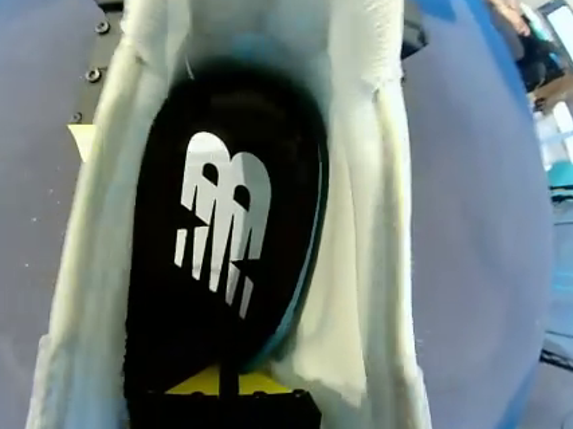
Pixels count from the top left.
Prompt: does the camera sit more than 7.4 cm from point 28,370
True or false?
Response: True

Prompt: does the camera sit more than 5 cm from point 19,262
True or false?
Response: True

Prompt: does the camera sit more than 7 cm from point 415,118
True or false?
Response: True

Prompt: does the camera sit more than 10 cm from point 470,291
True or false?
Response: True

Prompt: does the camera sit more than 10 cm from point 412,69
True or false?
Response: True

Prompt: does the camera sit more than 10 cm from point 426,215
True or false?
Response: True

